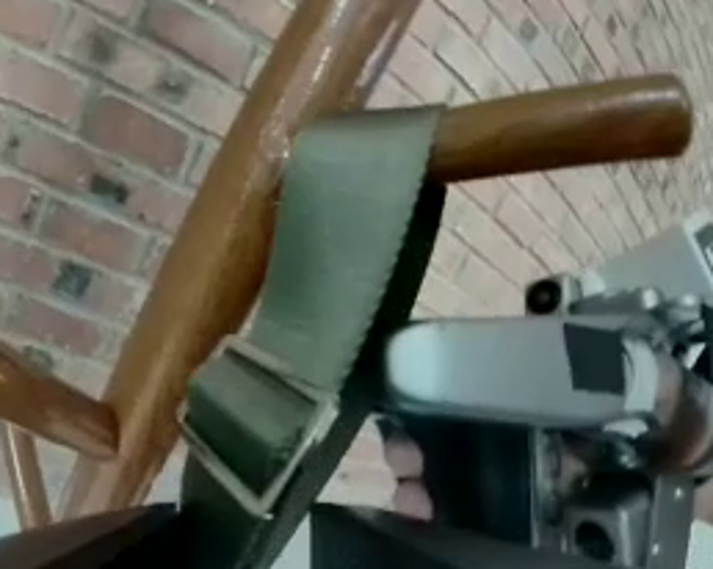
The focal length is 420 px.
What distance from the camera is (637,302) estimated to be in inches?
6.10

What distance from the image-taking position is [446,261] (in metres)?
0.643

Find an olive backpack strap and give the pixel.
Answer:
(321, 299)

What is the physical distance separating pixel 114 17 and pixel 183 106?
111mm

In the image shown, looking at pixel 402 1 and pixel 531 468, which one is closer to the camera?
pixel 402 1

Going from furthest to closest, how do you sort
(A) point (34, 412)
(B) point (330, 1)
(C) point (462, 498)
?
(C) point (462, 498), (B) point (330, 1), (A) point (34, 412)

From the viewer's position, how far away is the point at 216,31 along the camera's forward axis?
0.371 metres

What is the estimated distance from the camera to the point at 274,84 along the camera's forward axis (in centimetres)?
10.9

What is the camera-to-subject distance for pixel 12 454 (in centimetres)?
15.1

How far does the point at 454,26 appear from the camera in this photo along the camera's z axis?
20.00 inches

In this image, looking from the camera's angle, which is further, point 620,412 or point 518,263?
point 518,263

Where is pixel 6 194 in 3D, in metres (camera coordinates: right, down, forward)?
(-0.335, -0.096, 0.312)

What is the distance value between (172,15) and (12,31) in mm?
156

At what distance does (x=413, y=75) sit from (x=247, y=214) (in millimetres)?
473

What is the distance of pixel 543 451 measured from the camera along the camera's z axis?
16.2 cm

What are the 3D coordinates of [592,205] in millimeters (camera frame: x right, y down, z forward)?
(464, -153, 800)

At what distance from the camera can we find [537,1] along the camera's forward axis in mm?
565

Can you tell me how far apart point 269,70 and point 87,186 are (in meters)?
0.346
